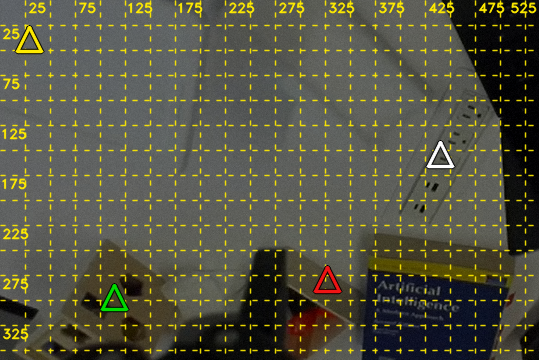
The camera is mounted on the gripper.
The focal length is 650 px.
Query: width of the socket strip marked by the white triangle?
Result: 74 millimetres
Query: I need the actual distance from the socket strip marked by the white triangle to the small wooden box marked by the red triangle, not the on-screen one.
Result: 253 millimetres
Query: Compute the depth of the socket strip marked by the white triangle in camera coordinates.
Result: 759 millimetres
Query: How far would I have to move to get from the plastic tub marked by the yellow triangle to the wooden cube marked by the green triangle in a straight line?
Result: 395 millimetres
